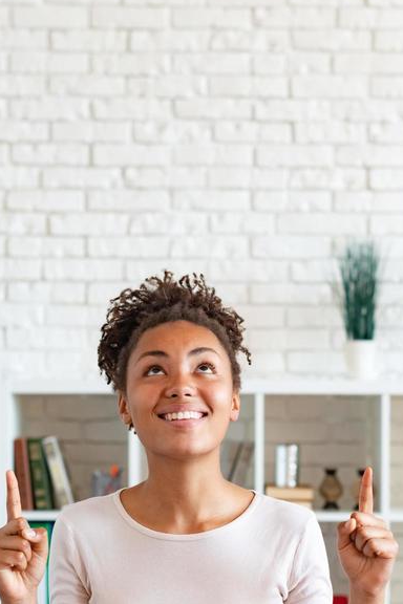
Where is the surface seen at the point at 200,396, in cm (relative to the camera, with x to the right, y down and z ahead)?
(0, 15, 178)

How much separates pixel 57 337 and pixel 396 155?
49.9 inches

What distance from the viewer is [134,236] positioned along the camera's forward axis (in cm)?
372

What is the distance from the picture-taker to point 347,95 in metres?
3.73

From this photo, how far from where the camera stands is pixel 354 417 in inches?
146

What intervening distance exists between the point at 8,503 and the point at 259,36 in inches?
94.6

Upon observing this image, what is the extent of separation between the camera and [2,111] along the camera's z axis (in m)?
3.75

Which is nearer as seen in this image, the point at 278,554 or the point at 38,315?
the point at 278,554

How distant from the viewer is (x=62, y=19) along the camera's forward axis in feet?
12.3

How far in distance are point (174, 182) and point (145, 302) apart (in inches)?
72.7

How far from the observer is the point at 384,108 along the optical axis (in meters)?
3.73

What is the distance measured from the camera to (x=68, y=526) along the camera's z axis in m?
1.78

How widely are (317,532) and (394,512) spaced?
1626 mm

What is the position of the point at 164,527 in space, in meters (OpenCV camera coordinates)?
(-0.06, 0.36, 1.77)

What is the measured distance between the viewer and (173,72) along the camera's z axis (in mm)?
3739

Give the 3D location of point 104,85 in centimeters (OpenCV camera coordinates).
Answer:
(-32, -71, 374)

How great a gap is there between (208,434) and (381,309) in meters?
2.03

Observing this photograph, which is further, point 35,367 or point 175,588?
point 35,367

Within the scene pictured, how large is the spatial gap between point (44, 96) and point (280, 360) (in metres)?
1.16

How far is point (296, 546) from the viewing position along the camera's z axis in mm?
1748

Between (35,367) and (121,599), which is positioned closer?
(121,599)
